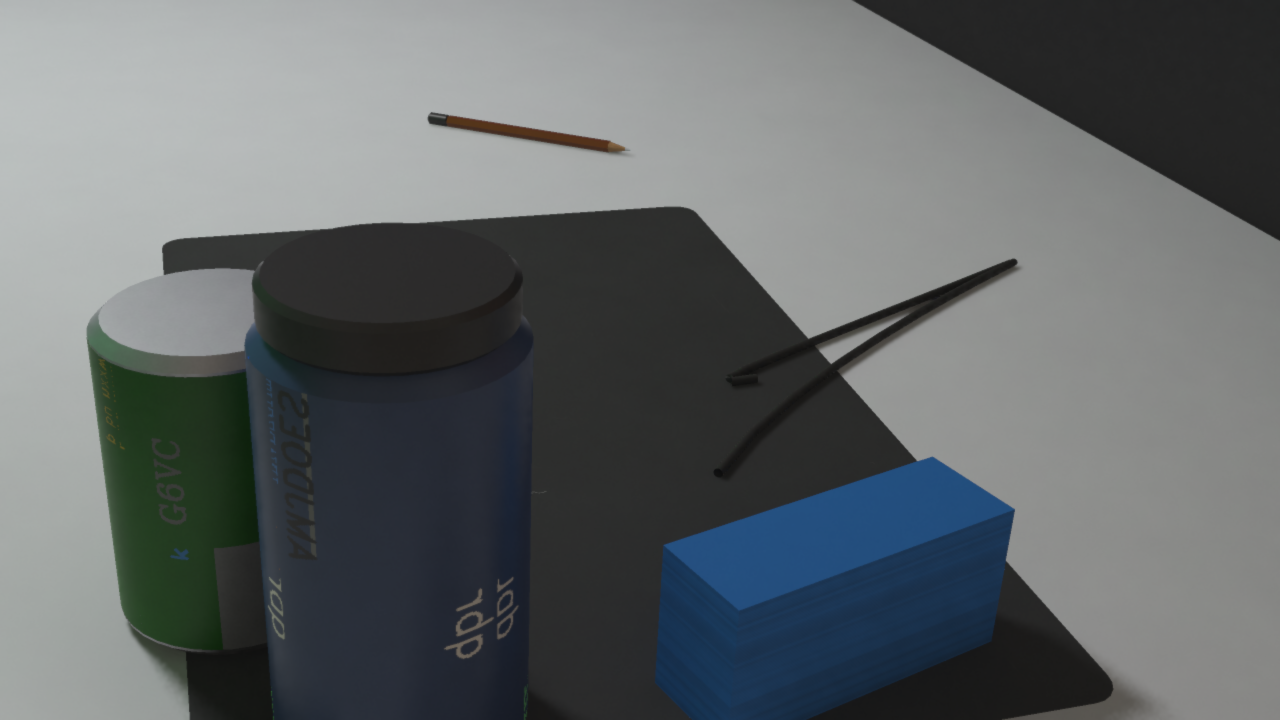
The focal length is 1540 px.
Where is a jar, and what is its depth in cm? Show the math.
Location: (393, 474)
Opposite edges: (254, 471), (531, 471)
Span in the image = 531 − 254 = 277 px
Real span ≈ 7.5 cm
Distance = focal length × real span ÷ span in the image = 1540 × 7.5 ÷ 277 = 41.7 cm
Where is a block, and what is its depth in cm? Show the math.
Location: (830, 595)
Opposite edges: (656, 658), (1008, 542)
Span in the image = √((1008 − 656)² + (658 − 542)²) = 371 px
Real span ≈ 12.4 cm
Distance = focal length × real span ÷ span in the image = 1540 × 12.4 ÷ 371 = 51.5 cm
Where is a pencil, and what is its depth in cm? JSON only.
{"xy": [525, 133], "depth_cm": 99.0}
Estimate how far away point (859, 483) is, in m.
0.518
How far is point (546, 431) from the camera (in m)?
0.650
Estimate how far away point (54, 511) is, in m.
0.579
